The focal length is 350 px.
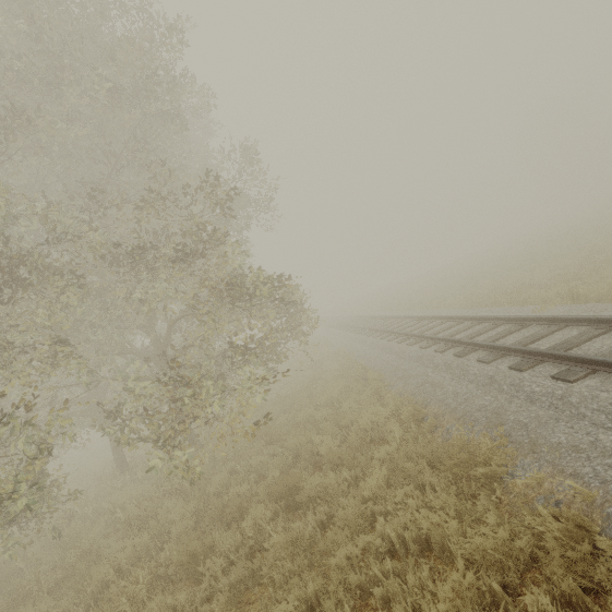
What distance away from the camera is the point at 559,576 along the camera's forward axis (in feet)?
10.3

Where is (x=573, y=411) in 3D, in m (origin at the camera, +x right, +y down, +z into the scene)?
(3.71, 1.47, 4.94)

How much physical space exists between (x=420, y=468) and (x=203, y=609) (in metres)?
3.64

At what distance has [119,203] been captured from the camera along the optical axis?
26.9ft

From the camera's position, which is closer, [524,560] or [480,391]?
[524,560]

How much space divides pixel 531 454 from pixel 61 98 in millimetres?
12362

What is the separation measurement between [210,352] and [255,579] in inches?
208

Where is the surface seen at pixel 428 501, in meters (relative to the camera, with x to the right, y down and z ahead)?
(1.71, 2.74, 4.97)

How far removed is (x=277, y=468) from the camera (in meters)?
7.75

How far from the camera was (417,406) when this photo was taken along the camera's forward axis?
7.85 metres

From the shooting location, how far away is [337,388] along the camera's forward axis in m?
10.9

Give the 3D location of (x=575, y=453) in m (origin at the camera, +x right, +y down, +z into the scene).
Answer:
(3.20, 1.75, 4.23)

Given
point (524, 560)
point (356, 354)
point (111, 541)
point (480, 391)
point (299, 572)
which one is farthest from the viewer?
point (356, 354)

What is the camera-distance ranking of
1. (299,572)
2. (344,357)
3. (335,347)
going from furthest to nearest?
(335,347)
(344,357)
(299,572)

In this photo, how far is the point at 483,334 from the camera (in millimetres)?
9772

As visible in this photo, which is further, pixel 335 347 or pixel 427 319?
pixel 335 347

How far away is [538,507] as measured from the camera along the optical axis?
3.74 m

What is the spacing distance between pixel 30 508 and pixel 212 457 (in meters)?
6.25

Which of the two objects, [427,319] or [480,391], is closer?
[480,391]

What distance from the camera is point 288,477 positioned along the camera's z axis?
6457mm
